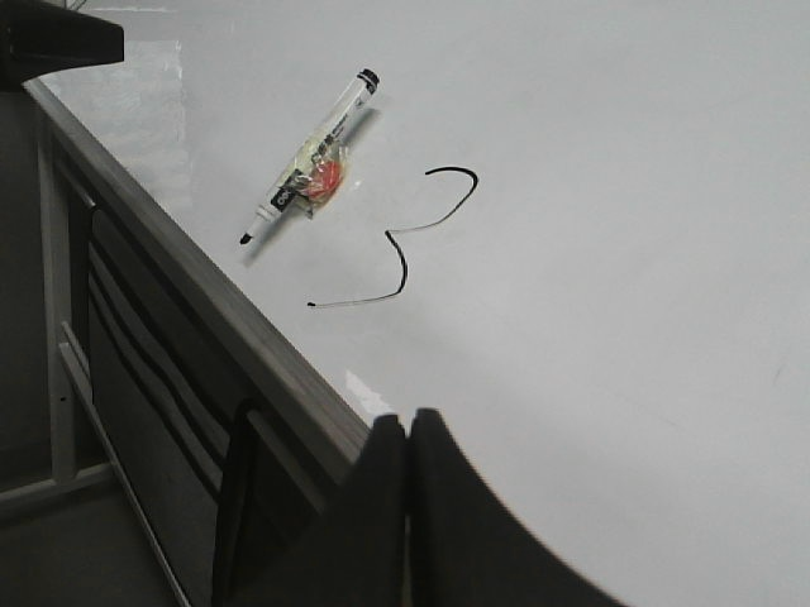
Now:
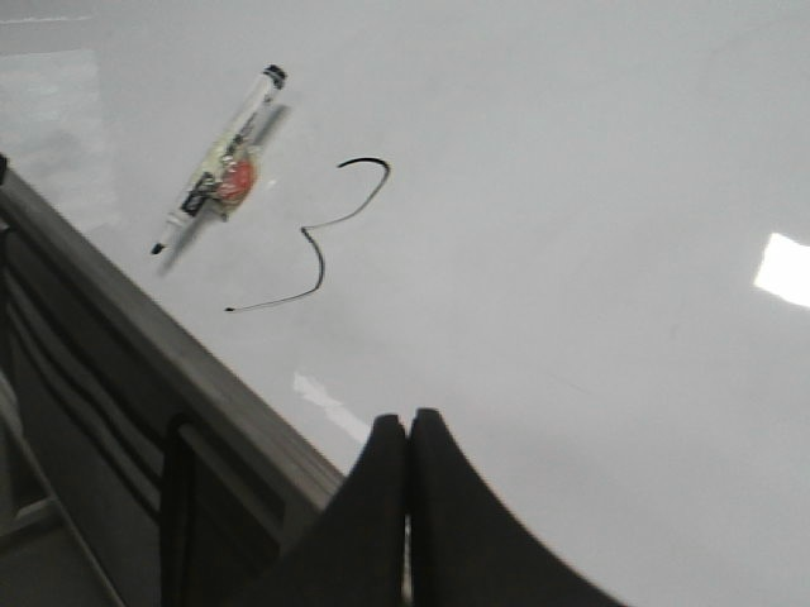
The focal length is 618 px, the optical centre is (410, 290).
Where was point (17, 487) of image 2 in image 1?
[79, 449]
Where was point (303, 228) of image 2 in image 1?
[387, 231]
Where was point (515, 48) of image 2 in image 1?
[616, 66]
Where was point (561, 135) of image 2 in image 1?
[659, 159]
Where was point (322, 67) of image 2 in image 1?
[414, 72]
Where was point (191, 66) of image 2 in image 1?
[285, 63]
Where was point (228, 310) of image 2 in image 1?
[310, 305]
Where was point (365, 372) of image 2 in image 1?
[442, 380]
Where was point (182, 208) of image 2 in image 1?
[272, 202]
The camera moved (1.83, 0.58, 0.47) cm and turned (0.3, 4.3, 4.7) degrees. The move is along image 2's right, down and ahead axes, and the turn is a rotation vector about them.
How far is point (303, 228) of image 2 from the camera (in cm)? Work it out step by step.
Match in image 1: (387, 231)
Lens distortion: small
Without the rotation = (387, 231) rotated by (-0.3, -4.3, -4.7) degrees = (336, 238)
Shift in x = 336 - 303 = 33 px
Pixels from centre = 336 - 410 = -74 px
Depth = (focal length · move right - pixels from centre · move ahead) / shift = (618 · 1.83 - (-74) · 0.47) / 33 = (1130.94 - (-34.78)) / 33 = 1165.72 / 33 = 35.3 cm
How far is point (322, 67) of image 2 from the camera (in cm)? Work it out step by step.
Match in image 1: (414, 72)
Lens distortion: small
Without the rotation = (414, 72) rotated by (-0.3, -4.3, -4.7) degrees = (350, 77)
Shift in x = 350 - 322 = 28 px
Pixels from centre = 350 - 410 = -60 px
Depth = (focal length · move right - pixels from centre · move ahead) / shift = (618 · 1.83 - (-60) · 0.47) / 28 = (1130.94 - (-28.2)) / 28 = 1159.14 / 28 = 41.4 cm
